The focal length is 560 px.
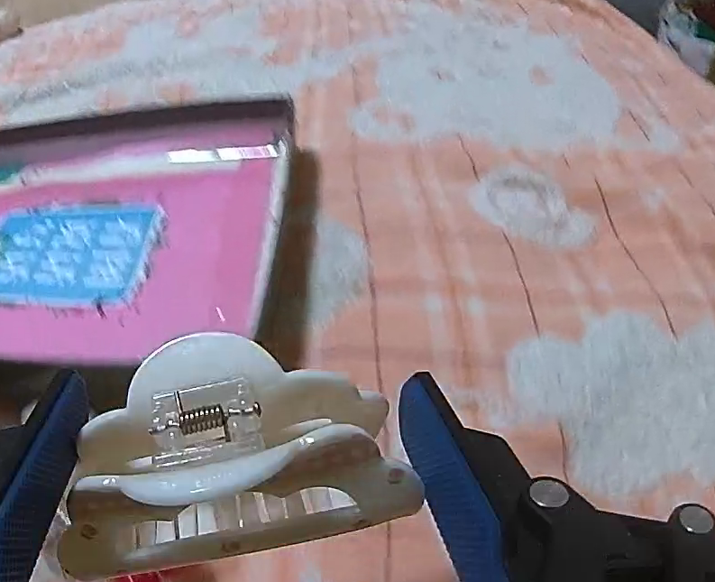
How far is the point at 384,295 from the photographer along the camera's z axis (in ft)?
0.880

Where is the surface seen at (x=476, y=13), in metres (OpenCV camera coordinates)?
(0.149, -0.308, 0.569)

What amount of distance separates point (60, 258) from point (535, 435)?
272mm

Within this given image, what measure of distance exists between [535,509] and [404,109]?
375mm

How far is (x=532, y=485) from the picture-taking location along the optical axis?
0.078 meters

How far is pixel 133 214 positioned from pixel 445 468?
28.8cm

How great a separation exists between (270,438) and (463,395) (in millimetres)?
150

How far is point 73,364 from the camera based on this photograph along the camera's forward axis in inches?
7.82

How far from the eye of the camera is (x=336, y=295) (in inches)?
10.66

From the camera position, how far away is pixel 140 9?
26.62 inches

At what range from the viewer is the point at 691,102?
1.294 ft

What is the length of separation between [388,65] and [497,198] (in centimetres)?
22.2

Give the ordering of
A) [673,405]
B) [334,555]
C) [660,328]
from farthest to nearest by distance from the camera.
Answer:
[660,328], [673,405], [334,555]

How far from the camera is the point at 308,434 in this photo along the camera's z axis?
0.308 ft

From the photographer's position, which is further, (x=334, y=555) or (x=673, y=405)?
(x=673, y=405)

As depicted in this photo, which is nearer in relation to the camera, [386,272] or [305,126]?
[386,272]

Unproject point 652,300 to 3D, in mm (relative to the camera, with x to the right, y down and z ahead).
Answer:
(155, 8, 260)

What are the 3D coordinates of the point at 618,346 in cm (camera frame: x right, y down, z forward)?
(12.6, 2.8, 24.3)

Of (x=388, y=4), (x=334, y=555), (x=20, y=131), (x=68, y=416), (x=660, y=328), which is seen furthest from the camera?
(x=388, y=4)

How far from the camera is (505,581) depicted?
0.065 m

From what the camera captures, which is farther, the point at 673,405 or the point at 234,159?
the point at 234,159

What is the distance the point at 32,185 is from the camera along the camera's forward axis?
1.176 feet

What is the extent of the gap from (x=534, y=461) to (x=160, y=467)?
0.164 m
